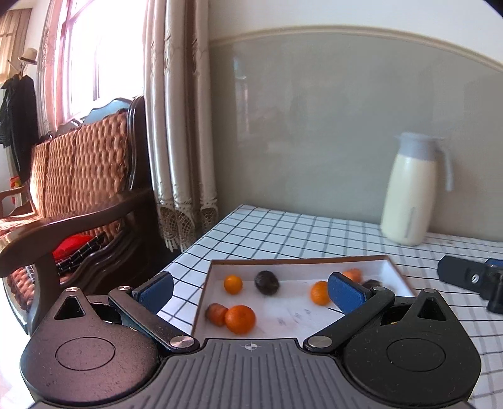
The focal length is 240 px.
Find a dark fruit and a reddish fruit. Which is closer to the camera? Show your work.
Dark fruit: pixel (266, 282), depth ≈ 36.9 cm
Reddish fruit: pixel (216, 314), depth ≈ 30.7 cm
Depths: 30.7 < 36.9
Closer to the camera: reddish fruit
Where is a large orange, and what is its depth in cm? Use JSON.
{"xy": [240, 318], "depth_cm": 29.2}
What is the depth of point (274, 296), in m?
0.374
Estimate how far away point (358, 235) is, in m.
0.559
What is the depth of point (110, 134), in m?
0.730
